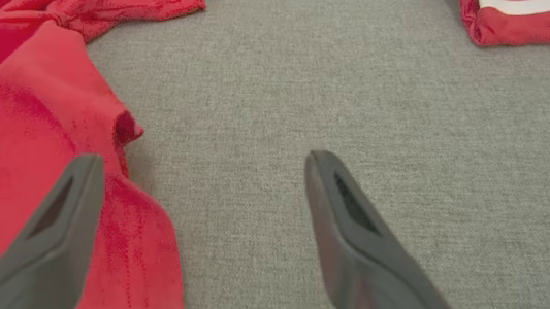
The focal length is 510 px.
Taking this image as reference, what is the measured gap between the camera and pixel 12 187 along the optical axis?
0.614 ft

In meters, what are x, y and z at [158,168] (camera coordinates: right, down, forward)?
(-0.050, 0.006, 0.212)

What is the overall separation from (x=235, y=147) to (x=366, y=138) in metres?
0.06

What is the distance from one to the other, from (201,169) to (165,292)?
0.06 meters

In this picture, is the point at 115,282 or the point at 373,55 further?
the point at 373,55

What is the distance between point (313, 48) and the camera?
0.905ft

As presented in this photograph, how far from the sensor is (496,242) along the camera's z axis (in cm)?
19.1

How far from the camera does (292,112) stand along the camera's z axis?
9.36 inches

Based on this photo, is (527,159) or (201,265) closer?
(201,265)

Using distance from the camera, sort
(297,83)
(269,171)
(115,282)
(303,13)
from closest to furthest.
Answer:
(115,282), (269,171), (297,83), (303,13)

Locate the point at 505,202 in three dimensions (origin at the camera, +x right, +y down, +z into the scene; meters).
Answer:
(0.088, 0.018, 0.204)

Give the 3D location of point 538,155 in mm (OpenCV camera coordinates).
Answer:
(109, 0, 222)

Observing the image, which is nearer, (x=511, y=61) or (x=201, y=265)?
(x=201, y=265)

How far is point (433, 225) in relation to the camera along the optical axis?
7.71 inches

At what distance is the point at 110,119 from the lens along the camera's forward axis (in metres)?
0.16

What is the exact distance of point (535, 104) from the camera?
245 millimetres

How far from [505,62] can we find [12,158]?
0.24 m

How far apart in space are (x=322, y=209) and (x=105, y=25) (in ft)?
0.76

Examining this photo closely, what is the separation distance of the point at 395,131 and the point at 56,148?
0.14m

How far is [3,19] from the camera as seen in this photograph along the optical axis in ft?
0.76

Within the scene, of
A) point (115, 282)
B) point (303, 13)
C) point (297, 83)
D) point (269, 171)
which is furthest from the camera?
point (303, 13)

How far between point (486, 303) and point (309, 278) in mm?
59

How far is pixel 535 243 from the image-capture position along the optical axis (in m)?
0.19
